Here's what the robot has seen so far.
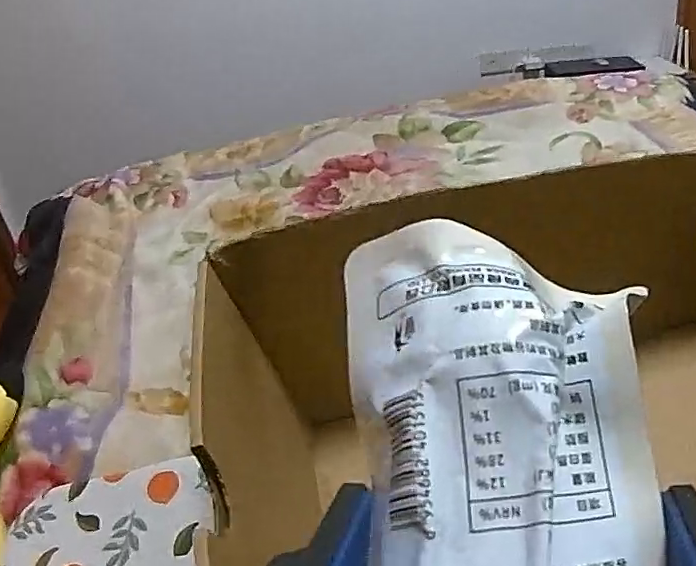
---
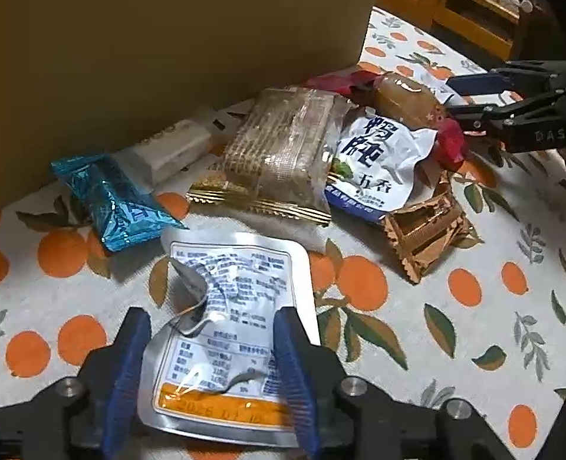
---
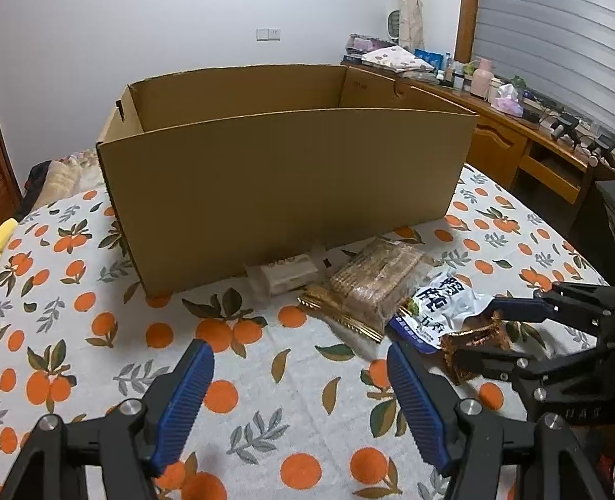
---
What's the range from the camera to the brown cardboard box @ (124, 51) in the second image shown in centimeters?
about 13.8cm
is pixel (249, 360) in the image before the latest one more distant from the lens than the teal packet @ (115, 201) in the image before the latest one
no
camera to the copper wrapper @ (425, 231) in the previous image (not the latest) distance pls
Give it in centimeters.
about 15.9cm
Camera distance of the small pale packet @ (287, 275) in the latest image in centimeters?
about 21.8cm
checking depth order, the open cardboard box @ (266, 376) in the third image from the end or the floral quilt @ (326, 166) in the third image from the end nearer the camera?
the open cardboard box
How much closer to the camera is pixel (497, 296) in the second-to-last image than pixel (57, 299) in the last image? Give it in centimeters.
3.1cm
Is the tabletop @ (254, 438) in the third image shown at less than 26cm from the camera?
yes
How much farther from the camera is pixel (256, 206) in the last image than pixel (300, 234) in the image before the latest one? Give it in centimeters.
3.2cm
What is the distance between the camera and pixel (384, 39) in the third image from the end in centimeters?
about 189.6cm
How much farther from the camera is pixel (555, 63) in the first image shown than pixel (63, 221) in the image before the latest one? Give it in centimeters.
184.4cm
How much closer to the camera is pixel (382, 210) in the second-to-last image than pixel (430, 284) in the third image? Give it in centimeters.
5.0cm
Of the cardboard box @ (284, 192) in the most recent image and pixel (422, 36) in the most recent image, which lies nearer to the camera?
the cardboard box @ (284, 192) in the most recent image
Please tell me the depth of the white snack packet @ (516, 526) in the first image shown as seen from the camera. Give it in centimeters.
about 9.9cm
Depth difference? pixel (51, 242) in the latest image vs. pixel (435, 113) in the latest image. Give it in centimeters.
about 3.4cm
